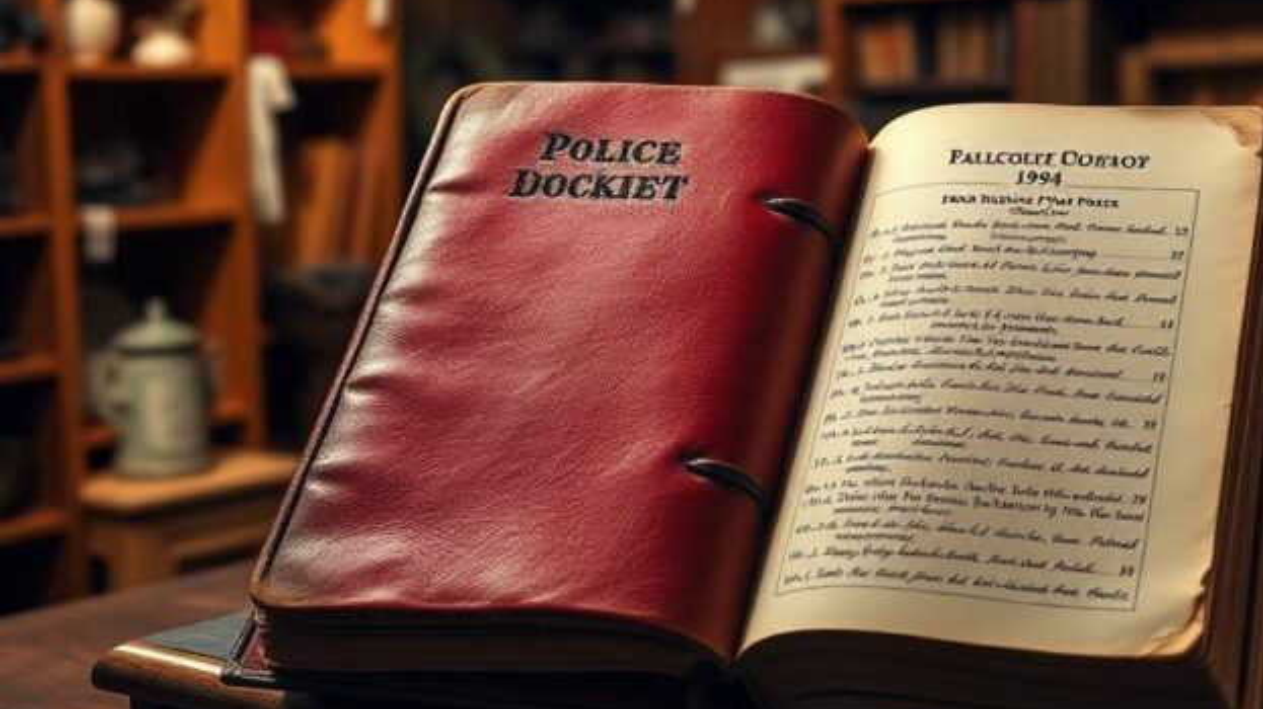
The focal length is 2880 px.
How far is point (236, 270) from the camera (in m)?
2.979
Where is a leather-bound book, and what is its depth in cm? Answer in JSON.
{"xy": [830, 426], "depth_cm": 110.9}
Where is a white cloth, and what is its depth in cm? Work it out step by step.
Location: (268, 136)
Edge pixels: (268, 55), (268, 225)
Size in the image = 225 − 55 = 170 px
Real size ≈ 17.6 cm
Distance from the camera = focal length × real size / size in the image = 2880 × 17.6 / 170 = 298.2 cm
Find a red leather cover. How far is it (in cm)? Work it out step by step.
Location: (574, 365)
Edge pixels: (374, 614), (781, 98)
Size in the image = √((781 − 374)² + (614 − 98)²) = 657 px
Real size ≈ 25.8 cm
Distance from the camera = focal length × real size / size in the image = 2880 × 25.8 / 657 = 113.1 cm
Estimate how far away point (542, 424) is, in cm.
112.2
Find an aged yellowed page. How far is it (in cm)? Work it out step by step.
Location: (1026, 381)
Edge pixels: (921, 633), (1140, 110)
Size in the image = √((1140 − 921)² + (633 − 110)²) = 567 px
Real size ≈ 21.4 cm
Distance from the camera = focal length × real size / size in the image = 2880 × 21.4 / 567 = 108.7 cm
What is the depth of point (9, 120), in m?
2.769
